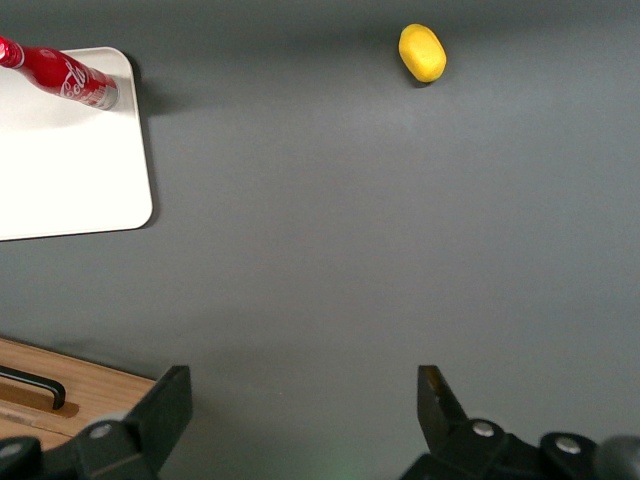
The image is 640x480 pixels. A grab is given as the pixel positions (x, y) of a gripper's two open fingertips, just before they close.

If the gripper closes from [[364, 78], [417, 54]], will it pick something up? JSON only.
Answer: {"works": false, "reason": "finger_hits_object"}

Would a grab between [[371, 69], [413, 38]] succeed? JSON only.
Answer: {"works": false, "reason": "finger_hits_object"}

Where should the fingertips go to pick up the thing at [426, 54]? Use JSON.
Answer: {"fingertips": [[393, 69], [444, 39]]}

